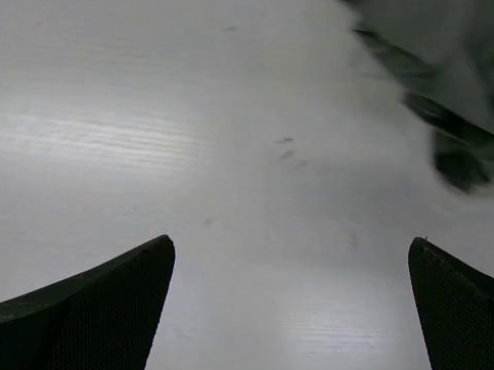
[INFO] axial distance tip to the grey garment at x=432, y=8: 11.0 cm
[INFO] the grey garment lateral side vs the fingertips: right
